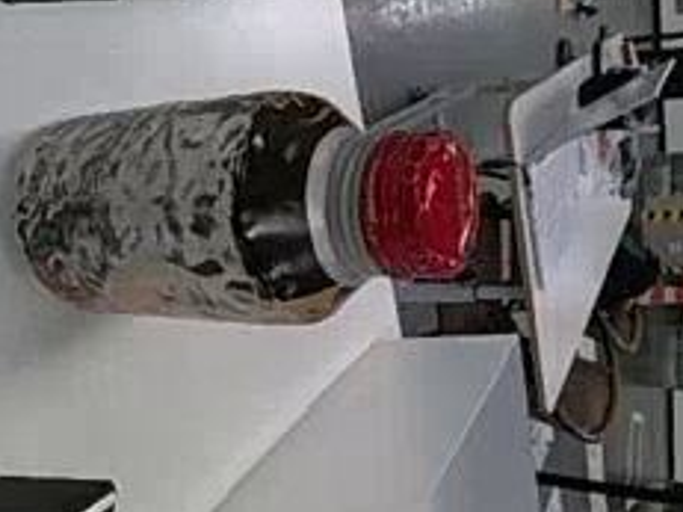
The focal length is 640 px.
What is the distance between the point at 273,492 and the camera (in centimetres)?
28.2

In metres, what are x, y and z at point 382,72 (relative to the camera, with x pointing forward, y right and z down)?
(2.285, 0.154, -0.660)

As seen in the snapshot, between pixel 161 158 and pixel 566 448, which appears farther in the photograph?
pixel 566 448

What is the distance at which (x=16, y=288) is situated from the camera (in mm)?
209

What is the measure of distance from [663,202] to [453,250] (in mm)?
8845

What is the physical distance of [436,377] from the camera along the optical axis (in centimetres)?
33.9

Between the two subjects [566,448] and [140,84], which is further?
[566,448]

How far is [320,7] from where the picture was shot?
348mm

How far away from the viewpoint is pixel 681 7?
9.188 m

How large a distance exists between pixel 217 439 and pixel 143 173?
15.2cm

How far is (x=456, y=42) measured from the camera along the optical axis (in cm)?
284.0

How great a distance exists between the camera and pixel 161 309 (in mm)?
187

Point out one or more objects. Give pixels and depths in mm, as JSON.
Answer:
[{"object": "red-capped bottle", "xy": [187, 208], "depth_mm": 159}, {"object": "bin", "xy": [394, 466], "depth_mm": 275}]

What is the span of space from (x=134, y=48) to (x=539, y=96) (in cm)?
102.3

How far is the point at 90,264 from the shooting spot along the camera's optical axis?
18.4 centimetres

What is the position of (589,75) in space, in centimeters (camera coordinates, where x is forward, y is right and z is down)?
(148.2, 60.5, -44.1)

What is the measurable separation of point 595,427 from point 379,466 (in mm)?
1366

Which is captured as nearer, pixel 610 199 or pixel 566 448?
pixel 610 199
